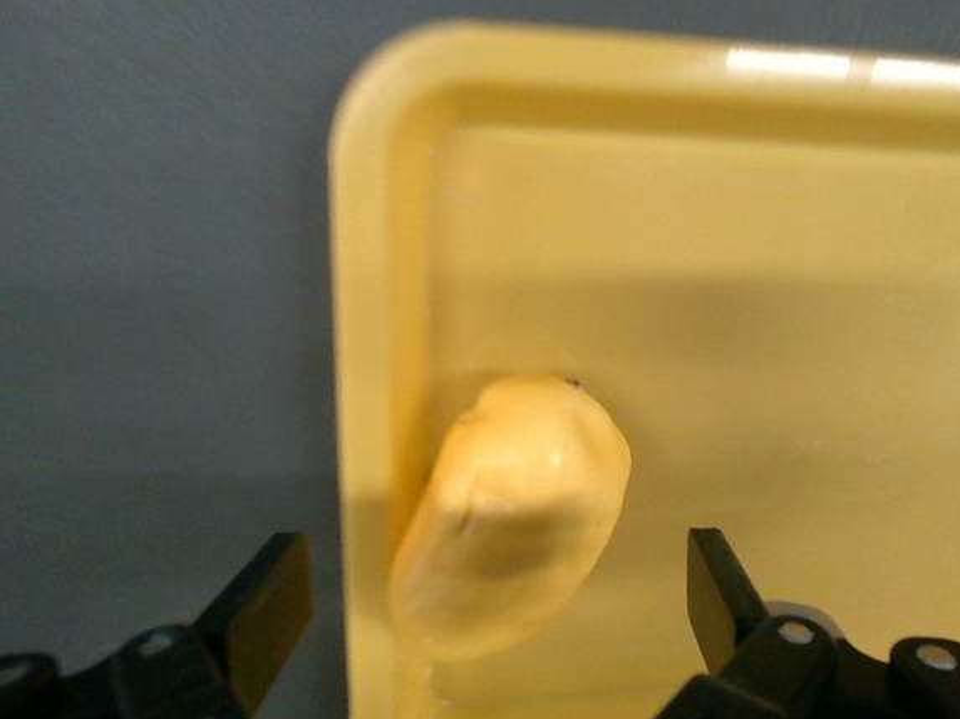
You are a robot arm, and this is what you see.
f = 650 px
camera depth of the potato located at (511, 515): 18.5 cm
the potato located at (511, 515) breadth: 5.7 cm
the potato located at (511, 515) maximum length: 9.3 cm
